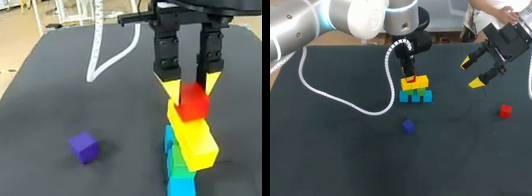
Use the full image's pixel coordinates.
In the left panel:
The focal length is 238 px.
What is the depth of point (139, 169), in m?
0.329
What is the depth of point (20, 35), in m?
2.672
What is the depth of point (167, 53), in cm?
21.7
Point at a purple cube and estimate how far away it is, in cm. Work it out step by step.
Location: (82, 148)
Edges: (74, 136), (95, 158)
Size in pixels = √((95 − 74)² + (158 − 136)²) = 30 px
Real size ≈ 4.4 cm
Distance from the camera = focal length × real size ÷ size in pixels = 238 × 4.4 ÷ 30 = 34.9 cm
